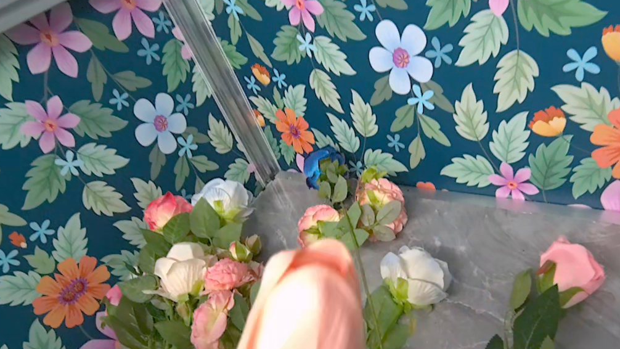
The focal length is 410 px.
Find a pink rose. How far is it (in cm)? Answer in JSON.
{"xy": [577, 269], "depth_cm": 38.7}
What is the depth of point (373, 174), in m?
0.590
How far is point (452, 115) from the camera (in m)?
0.527
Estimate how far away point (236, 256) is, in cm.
54.3
